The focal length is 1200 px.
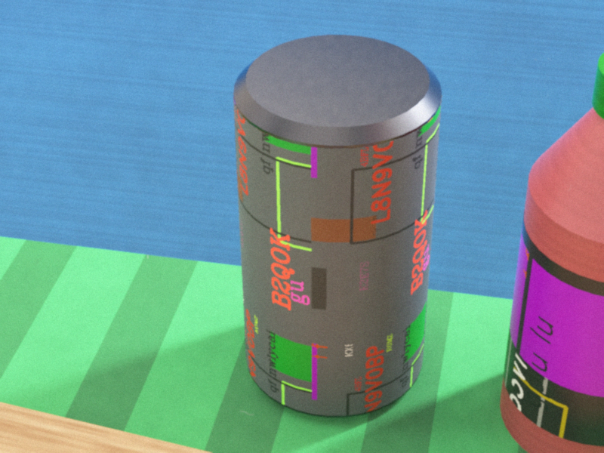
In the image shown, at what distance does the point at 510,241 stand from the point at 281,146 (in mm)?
445

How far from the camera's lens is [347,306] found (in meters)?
0.39

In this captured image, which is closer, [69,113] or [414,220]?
[414,220]

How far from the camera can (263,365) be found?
425 mm

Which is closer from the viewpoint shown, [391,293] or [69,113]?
[391,293]

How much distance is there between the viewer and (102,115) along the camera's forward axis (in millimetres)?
788

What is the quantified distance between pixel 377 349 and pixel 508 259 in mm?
398

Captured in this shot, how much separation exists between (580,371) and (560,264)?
0.129 feet

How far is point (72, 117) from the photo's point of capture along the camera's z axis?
2.604ft

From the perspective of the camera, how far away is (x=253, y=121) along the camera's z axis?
36.6 cm

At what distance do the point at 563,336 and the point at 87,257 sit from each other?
0.21 m

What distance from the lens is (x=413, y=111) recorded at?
1.195 ft

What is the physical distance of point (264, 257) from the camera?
39.3 centimetres

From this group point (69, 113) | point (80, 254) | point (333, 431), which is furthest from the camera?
point (69, 113)

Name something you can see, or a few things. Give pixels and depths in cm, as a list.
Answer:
- can (336, 220): 37.2 cm

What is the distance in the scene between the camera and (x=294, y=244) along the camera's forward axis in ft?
1.25

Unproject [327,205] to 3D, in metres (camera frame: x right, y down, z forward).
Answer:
(0.008, -0.006, 0.369)

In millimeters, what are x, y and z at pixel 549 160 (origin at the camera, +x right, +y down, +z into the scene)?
(76, -20, 370)
